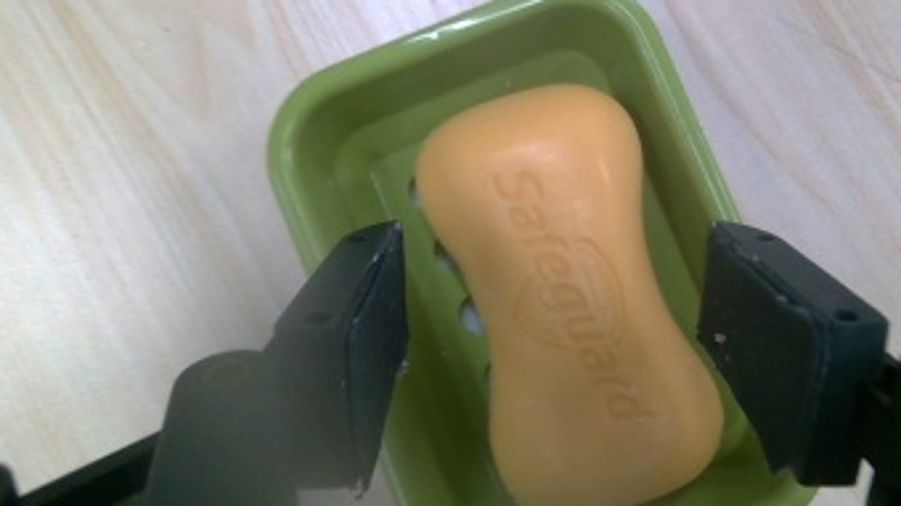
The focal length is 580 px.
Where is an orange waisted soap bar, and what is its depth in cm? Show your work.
Location: (605, 401)
Edge pixels: (504, 100), (630, 505)
Size in the image = sqrt((630 - 504)^2 + (505 - 100)^2) = 424 px
Actual size ≈ 8.8 cm
Depth = focal length * actual size / size in the image = 580 * 8.8 / 424 = 12.0 cm
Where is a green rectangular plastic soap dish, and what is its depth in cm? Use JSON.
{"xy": [563, 35], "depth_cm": 14.4}
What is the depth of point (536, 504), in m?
0.12
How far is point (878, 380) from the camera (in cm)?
7.0
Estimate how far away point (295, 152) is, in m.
0.13
